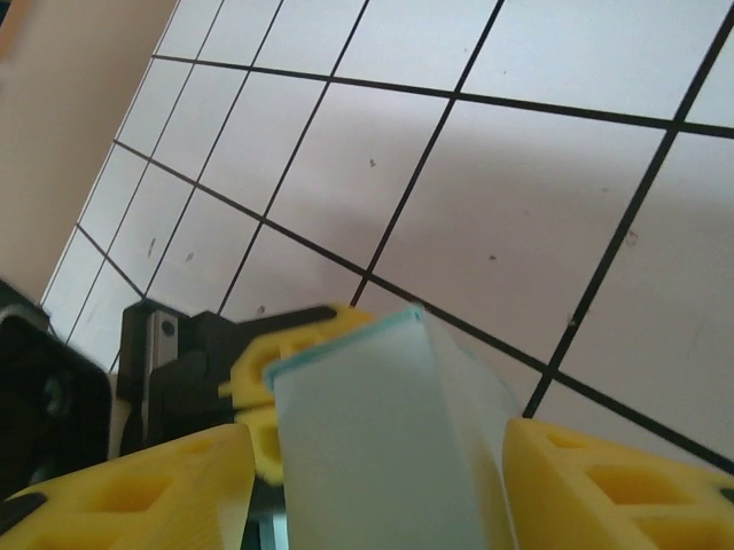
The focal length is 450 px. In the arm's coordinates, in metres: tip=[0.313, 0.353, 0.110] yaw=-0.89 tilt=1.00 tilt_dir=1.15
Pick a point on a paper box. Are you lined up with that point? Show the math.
Paper box: at (379, 447)
Spot straight below the gripper: (376, 446)
Gap right in the image: about 0.005 m
Gap up in the image: about 0.000 m
Image right, in the arm's axes = (cos(yaw), sin(yaw)) = (cos(-0.89), sin(-0.89)) = (0.629, -0.777)
Image up, in the arm's axes = (-sin(yaw), cos(yaw)) = (0.777, 0.629)
Move = gap right * image right + gap up * image up = 0.005 * (0.629, -0.777) + 0.000 * (0.777, 0.629) = (0.003, -0.004) m
Target = tip + move = (0.313, 0.353) + (0.003, -0.004) = (0.316, 0.349) m
Distance to move = sqrt(0.003^2 + (-0.004)^2) = 0.005 m
Lined up (within 0.02 m)? 0.005 < 0.02, so yes
